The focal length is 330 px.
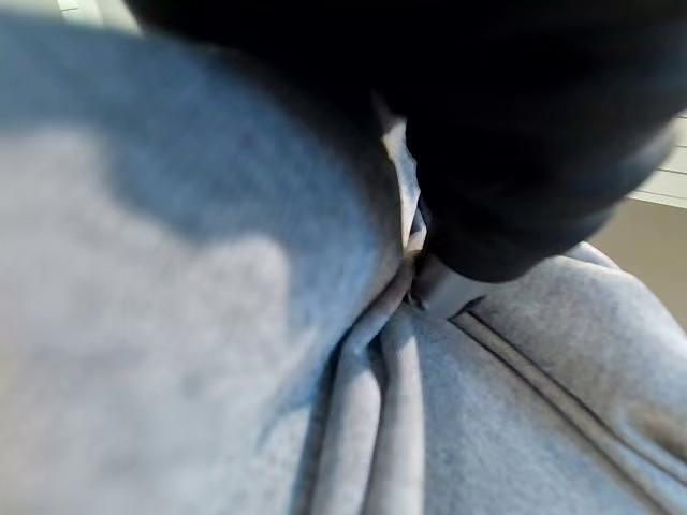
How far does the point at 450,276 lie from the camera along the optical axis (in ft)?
0.282

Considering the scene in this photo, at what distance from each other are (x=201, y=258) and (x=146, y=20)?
0.174 feet

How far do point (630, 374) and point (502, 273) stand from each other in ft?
0.148

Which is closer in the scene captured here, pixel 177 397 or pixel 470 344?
pixel 177 397

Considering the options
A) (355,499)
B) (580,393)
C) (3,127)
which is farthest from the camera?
(580,393)

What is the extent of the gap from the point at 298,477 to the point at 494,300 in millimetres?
72

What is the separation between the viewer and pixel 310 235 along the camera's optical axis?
60 millimetres

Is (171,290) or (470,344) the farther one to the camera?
(470,344)

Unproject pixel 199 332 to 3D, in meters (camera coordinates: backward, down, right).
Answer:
(-0.047, 0.008, -0.021)

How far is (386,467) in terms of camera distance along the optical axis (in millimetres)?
69

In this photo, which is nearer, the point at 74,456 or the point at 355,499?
the point at 74,456

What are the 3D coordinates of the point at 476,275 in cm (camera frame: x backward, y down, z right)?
(-8.2, 0.0, 3.1)

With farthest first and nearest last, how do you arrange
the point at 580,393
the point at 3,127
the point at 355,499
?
the point at 580,393 > the point at 355,499 > the point at 3,127

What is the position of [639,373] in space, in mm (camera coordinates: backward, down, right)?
(-87, 25, 75)

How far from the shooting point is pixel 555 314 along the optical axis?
0.093 metres

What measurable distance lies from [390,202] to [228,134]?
0.137ft

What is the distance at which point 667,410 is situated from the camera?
0.280 feet

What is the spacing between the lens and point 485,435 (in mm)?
82

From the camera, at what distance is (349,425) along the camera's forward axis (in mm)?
69

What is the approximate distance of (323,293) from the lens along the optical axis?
6.5 cm

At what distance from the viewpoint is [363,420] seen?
71 mm

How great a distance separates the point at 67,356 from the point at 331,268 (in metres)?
0.041

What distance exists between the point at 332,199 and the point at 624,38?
0.045m
